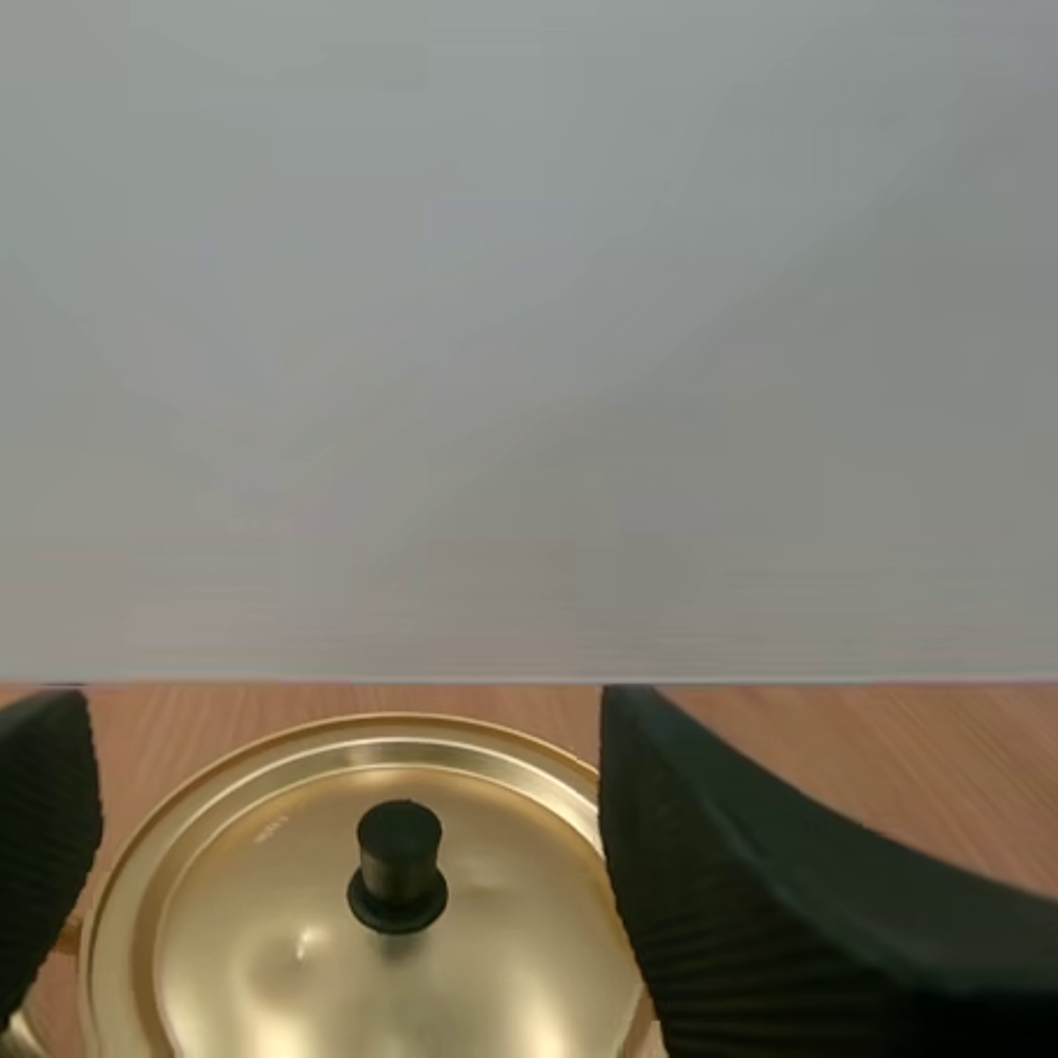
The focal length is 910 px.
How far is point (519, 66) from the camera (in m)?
0.353
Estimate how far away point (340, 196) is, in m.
0.368
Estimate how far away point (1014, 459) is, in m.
0.434
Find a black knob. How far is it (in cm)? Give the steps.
Pixel: (398, 889)
Edge pixels: (397, 801), (397, 933)
Size in the image = 933 - 801 = 132 px
True size ≈ 3.3 cm
Depth = focal length * true size / size in the image = 910 * 3.3 / 132 = 22.8 cm
